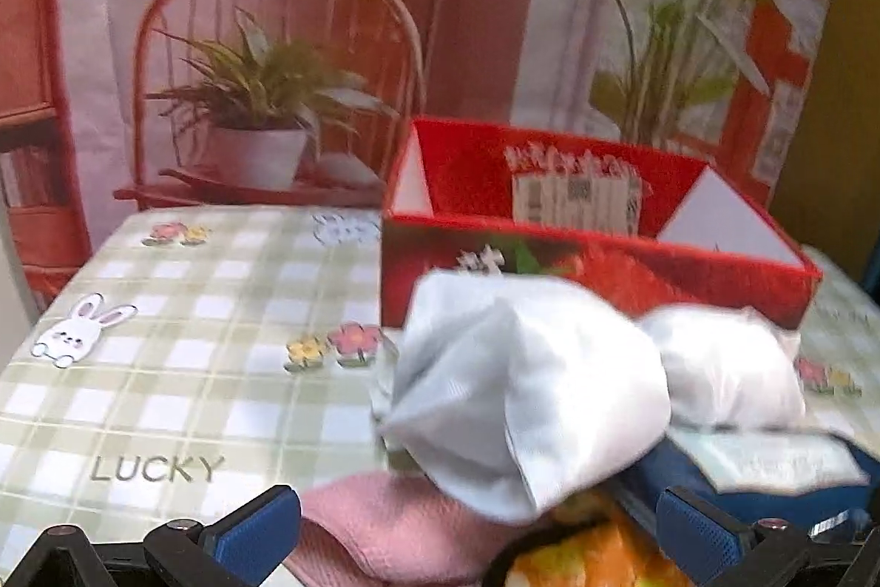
Could you tell me how far apart the red strawberry-printed cardboard box near 751,266 and the orange flowered cloth near 591,586 really are in cm?
Answer:
approx. 23.2 cm
How broad is the white soft cloth near 525,392 in cm?
Answer:
approx. 12.4 cm
The red strawberry-printed cardboard box vs the orange flowered cloth near 591,586, which is nearer the lens?
Answer:
the orange flowered cloth
Quick one: the white soft cloth near 525,392 or the pink towel, which is farther out from the camera?
Answer:
the pink towel
